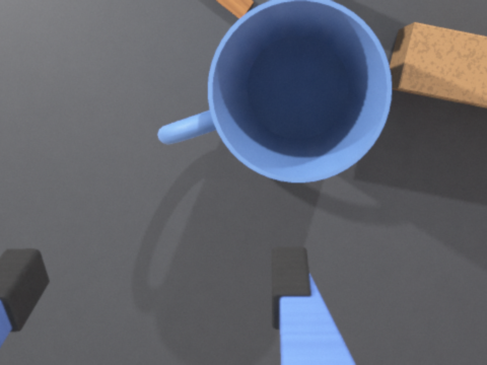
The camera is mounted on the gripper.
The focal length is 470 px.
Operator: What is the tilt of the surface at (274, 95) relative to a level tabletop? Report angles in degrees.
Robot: 0
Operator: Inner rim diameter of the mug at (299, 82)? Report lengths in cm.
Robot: 7.7
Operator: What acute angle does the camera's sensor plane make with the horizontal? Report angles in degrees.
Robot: 14
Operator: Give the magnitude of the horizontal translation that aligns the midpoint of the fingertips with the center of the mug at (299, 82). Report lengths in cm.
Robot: 5.7
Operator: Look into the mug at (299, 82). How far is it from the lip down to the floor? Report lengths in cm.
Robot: 9.7
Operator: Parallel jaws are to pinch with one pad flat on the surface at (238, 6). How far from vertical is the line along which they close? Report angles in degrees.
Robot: 0
